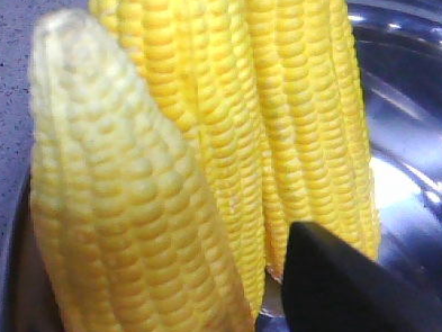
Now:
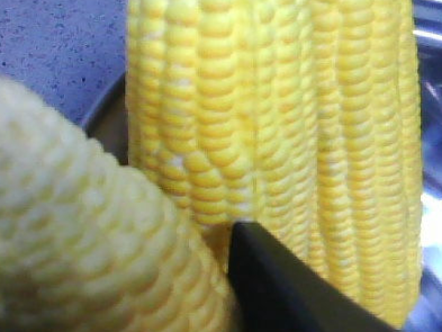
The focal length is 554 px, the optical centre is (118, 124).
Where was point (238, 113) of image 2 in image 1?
[180, 74]
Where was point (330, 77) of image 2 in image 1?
[271, 51]
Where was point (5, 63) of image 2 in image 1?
[2, 64]
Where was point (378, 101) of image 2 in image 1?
[315, 72]
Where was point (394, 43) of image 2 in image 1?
[325, 21]
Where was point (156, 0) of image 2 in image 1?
out of view
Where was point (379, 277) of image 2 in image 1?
hidden
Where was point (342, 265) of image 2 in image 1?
hidden
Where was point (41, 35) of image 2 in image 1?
hidden
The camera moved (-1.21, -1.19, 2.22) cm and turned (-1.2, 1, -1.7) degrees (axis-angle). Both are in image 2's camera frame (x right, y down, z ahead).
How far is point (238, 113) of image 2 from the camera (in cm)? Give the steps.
In image 1: (180, 74)
Lens distortion: small
Corrected for the turn = (180, 74) rotated by (1.2, -1, 1.7) degrees = (172, 64)
Parallax in x = 172 - 238 = -66 px
Pixels from centre = 172 - 118 = 54 px
Depth = (focal length * move right - pixels from centre * move ahead) / parallax = (554 * (-1.21) - 54 * 2.22) / (-66) = (-670.34 - 119.88) / (-66) = -790.22 / (-66) = 12.0 cm
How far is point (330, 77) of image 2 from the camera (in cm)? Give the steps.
In image 1: (271, 51)
Lens distortion: small
Corrected for the turn = (271, 51) rotated by (1.2, -1, 1.7) degrees = (263, 44)
Parallax in x = 263 - 330 = -67 px
Pixels from centre = 263 - 118 = 145 px
Depth = (focal length * move right - pixels from centre * move ahead) / parallax = (554 * (-1.21) - 145 * 2.22) / (-67) = (-670.34 - 321.9) / (-67) = -992.24 / (-67) = 14.8 cm
